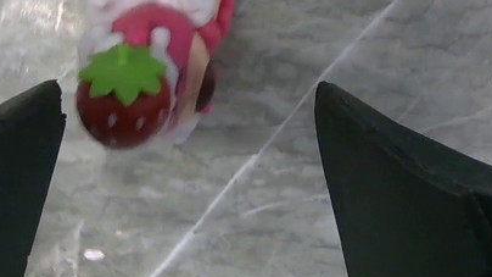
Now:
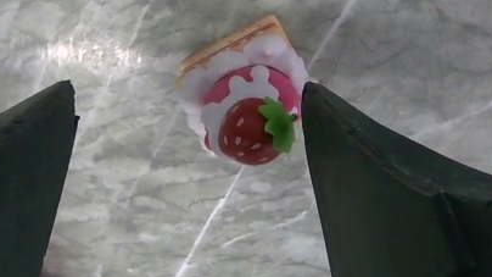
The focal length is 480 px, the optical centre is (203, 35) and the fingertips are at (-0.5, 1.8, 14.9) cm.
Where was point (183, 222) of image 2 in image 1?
[199, 179]
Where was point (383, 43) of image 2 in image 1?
out of view
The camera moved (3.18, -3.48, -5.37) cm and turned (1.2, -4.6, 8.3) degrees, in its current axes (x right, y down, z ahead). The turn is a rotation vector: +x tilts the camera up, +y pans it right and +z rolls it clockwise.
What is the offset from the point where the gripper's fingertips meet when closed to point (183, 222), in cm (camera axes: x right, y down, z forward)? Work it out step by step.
In image 1: (199, 179)
Lens distortion: small
Without the rotation = (199, 179) rotated by (-1.2, 4.6, -8.3) degrees = (259, 187)
Parallax in x = 259 - 183 = 76 px
Pixels from centre = 259 - 203 = 56 px
Depth = (focal length * move right - pixels from centre * move ahead) / parallax = (480 * 3.18 - 56 * (-5.37)) / 76 = (1526.4 - (-300.72)) / 76 = 1827.12 / 76 = 24.0 cm
Right of the camera = (x - centre x) * depth / focal length = (183 - 203) * 24.0 / 480 = -1.0 cm
Down from the camera = (y - centre y) * depth / focal length = (222 - 35) * 24.0 / 480 = 9.3 cm
From the fingertips = (right, down, depth) - fingertips = (-1.0, 9.3, 24.0) - (-0.5, 1.8, 14.9) = (-0.5, 7.5, 9.1) cm
Between the fingers? no
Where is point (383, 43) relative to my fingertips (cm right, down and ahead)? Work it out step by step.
In image 1: out of view, so can't triangulate
Estimated depth ≈ 20.9 cm
Right of the camera = (x - centre x) * depth / focal length = (383 - 203) * 20.9 / 480 = 7.8 cm
Down from the camera = (y - centre y) * depth / focal length = (43 - 35) * 20.9 / 480 = 0.3 cm
From the fingertips = (right, down, depth) - fingertips = (7.8, 0.3, 20.9) - (-0.5, 1.8, 14.9) = (8.3, -1.5, 6.0) cm
Between the fingers? no
